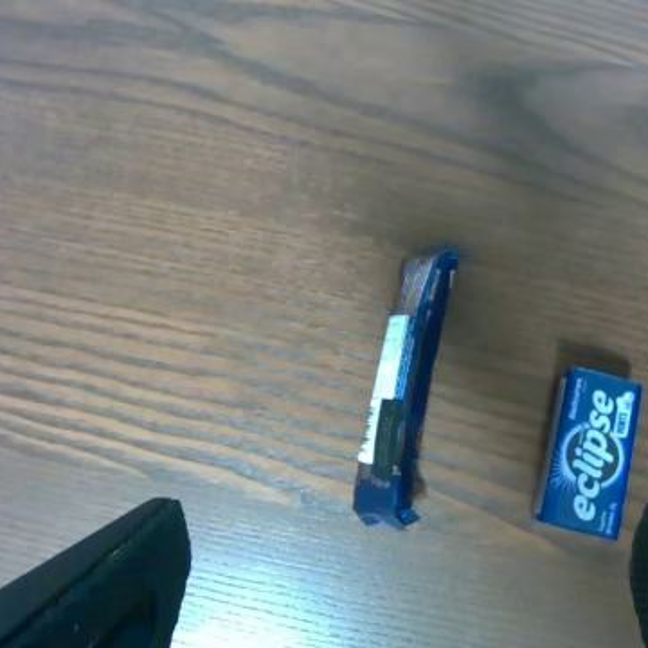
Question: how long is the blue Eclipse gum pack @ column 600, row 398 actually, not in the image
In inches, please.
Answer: 3.0 inches

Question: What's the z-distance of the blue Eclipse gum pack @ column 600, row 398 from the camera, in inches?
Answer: 11.2 inches

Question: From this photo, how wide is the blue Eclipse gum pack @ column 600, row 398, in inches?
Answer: 1.6 inches

